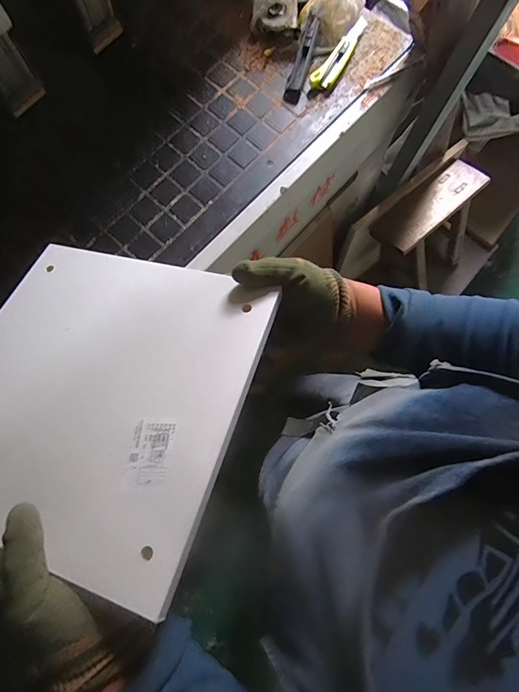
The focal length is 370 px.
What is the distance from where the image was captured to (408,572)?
20.4cm

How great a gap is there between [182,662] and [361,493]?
0.195 meters

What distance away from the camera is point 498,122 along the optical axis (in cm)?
115.3

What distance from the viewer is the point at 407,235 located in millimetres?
979

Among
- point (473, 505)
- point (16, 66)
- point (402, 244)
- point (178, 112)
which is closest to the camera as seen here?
point (473, 505)

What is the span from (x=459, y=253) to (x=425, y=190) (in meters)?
0.267

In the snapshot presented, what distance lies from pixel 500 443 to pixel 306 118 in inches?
27.19

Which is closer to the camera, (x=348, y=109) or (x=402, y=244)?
(x=348, y=109)

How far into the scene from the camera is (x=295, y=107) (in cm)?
70.3

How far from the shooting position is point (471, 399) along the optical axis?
0.818 feet

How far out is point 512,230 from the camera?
1.550 m

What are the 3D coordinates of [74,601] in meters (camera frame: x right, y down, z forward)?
(-0.132, 0.182, 0.266)

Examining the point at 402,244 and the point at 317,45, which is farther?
the point at 402,244

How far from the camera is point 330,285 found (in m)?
0.384

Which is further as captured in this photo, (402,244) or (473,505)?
(402,244)

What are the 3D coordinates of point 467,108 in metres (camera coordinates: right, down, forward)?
(0.607, -0.691, 1.088)

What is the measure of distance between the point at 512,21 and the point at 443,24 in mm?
619

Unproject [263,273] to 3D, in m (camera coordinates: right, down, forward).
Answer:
(0.004, -0.070, 0.361)

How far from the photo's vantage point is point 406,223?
0.981 metres

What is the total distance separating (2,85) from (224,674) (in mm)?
815

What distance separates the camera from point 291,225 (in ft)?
2.505

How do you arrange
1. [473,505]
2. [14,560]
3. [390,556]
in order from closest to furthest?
[473,505], [390,556], [14,560]

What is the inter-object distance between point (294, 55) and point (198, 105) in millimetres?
214
